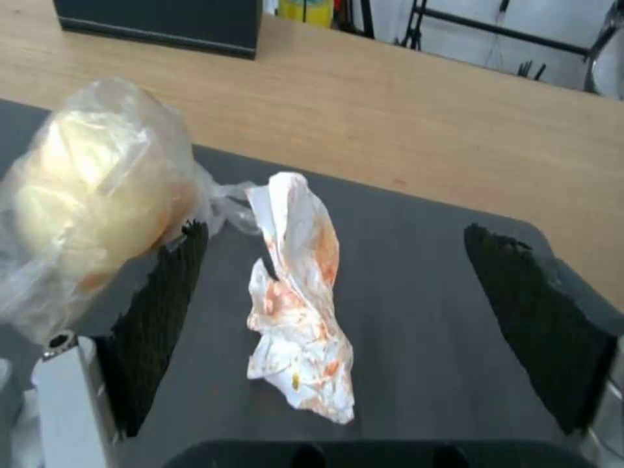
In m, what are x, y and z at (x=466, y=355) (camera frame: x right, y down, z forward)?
(0.093, 0.055, 0.190)

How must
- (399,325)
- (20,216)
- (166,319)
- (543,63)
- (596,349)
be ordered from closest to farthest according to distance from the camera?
(596,349) < (166,319) < (20,216) < (399,325) < (543,63)

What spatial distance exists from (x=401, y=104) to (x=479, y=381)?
9.69 inches

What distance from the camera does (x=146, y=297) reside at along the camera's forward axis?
0.08 m

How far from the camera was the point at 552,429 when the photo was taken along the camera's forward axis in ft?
0.56

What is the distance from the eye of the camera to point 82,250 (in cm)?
15.1

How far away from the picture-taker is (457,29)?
8.239 feet

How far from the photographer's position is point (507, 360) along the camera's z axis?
0.19 meters

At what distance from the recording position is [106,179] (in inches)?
6.00

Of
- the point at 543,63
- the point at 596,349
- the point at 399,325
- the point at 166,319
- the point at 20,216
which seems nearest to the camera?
the point at 596,349

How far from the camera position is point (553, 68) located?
2449 millimetres

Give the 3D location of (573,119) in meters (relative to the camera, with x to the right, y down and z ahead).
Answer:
(0.345, -0.114, 0.417)

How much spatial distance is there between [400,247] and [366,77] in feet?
0.70

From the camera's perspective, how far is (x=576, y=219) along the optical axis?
0.952 ft

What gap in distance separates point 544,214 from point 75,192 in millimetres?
352

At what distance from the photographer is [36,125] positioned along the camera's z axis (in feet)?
0.78

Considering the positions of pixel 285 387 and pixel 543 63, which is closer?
pixel 285 387

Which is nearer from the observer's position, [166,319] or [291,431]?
[166,319]

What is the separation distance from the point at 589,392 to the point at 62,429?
0.365ft

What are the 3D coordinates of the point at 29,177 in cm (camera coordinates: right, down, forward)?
(-13.7, -2.1, 15.3)

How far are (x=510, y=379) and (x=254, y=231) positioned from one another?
0.560ft

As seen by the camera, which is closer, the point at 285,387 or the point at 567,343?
the point at 567,343

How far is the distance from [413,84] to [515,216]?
0.18 meters
